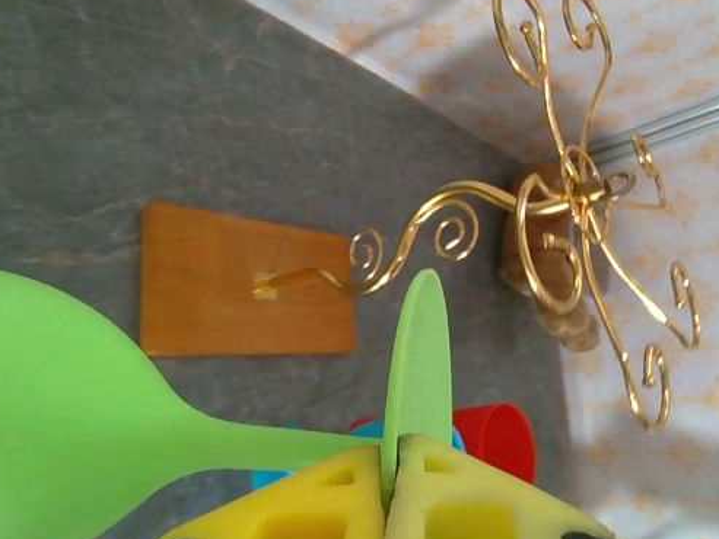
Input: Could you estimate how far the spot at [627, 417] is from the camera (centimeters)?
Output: 86.4
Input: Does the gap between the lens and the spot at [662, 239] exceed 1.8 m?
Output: No
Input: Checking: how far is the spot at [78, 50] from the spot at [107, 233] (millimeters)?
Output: 152
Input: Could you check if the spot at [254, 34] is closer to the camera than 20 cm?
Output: No
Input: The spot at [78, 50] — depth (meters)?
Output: 0.464
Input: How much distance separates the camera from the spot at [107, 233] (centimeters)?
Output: 45.0
